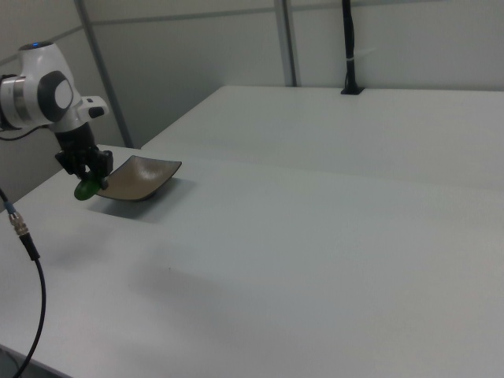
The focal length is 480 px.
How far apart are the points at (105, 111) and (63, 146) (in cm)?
12.1
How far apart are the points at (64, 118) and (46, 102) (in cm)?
11.8
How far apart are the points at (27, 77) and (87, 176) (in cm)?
31.9
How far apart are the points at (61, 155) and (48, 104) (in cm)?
25.3
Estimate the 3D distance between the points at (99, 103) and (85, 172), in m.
0.196
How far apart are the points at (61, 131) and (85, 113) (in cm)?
6.4
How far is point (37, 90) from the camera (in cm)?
87.5
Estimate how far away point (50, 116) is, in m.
0.898
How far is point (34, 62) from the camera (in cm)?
90.8
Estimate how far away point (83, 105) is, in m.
1.025
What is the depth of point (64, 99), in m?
0.925
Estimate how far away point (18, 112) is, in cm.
88.4
